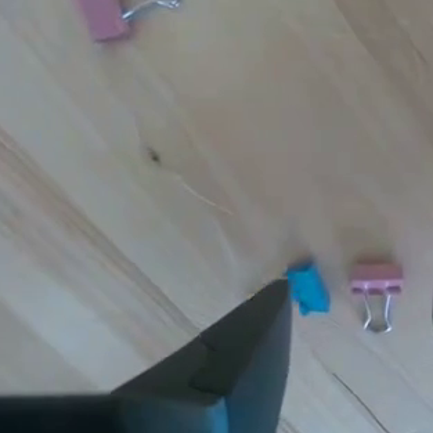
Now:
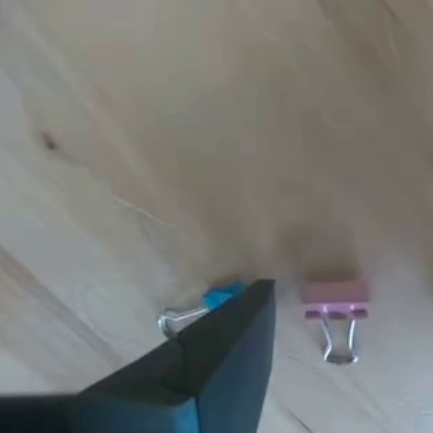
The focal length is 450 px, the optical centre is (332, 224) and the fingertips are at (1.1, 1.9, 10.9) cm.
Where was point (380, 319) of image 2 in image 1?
[410, 294]
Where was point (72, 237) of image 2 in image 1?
[166, 231]
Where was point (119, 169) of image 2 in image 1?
[205, 175]
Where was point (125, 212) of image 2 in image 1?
[208, 209]
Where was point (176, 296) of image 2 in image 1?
[247, 278]
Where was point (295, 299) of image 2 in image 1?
[343, 278]
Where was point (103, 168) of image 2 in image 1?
[193, 175]
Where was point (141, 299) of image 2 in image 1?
[217, 281]
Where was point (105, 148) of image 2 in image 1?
[196, 159]
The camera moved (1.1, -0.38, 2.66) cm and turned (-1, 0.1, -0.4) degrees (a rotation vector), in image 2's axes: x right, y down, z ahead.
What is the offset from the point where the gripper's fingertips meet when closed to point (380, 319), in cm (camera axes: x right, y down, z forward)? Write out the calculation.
Match in image 1: (410, 294)
Lens distortion: small
With the camera's turn undone = (410, 294) rotated by (1, -0.1, 0.4) degrees = (409, 286)
Disparity in y = 286 - 319 = -33 px
Pixels from centre = 286 - 224 = 62 px
Depth = (focal length * move down - pixels from centre * move ahead) / disparity = (450 * (-0.38) - 62 * 2.66) / (-33) = (-171 - 164.92) / (-33) = -335.92 / (-33) = 10.2 cm
Right of the camera = (x - centre x) * depth / focal length = (380 - 332) * 10.2 / 450 = 1.1 cm
Down from the camera = (y - centre y) * depth / focal length = (319 - 224) * 10.2 / 450 = 2.2 cm
From the fingertips = (right, down, depth) - fingertips = (1.1, 2.2, 10.2) - (1.1, 1.9, 10.9) = (0.0, 0.3, -0.7) cm
Would the fingertips close on that exact spot? yes
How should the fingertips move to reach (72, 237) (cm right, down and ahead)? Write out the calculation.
Match in image 1: (166, 231)
Lens distortion: small
With the camera's turn undone = (166, 231) rotated by (1, -0.1, 0.4) degrees = (165, 222)
Disparity in x = 165 - 72 = 93 px
Pixels from centre = 165 - 332 = -167 px
Depth = (focal length * move right - pixels from centre * move ahead) / disparity = (450 * 1.1 - (-167) * 2.66) / 93 = (495 - (-444.22)) / 93 = 939.22 / 93 = 10.1 cm
Right of the camera = (x - centre x) * depth / focal length = (72 - 332) * 10.1 / 450 = -5.8 cm
Down from the camera = (y - centre y) * depth / focal length = (237 - 224) * 10.1 / 450 = 0.3 cm
From the fingertips = (right, down, depth) - fingertips = (-5.8, 0.3, 10.1) - (1.1, 1.9, 10.9) = (-6.9, -1.6, -0.8) cm
Would the fingertips close on that exact spot? no
